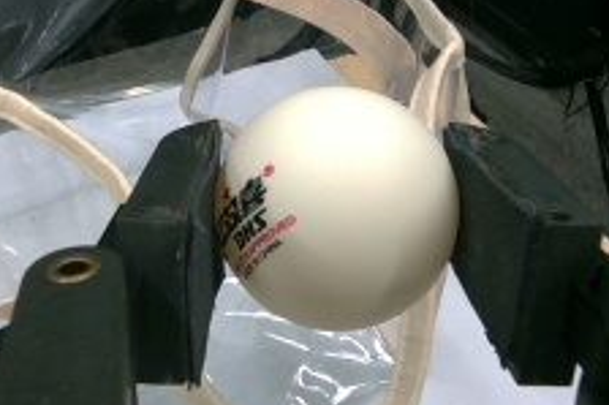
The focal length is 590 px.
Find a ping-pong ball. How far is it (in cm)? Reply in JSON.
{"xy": [335, 180], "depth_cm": 8.4}
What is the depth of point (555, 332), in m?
0.07
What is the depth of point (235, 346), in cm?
32.9
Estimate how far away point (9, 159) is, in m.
0.41
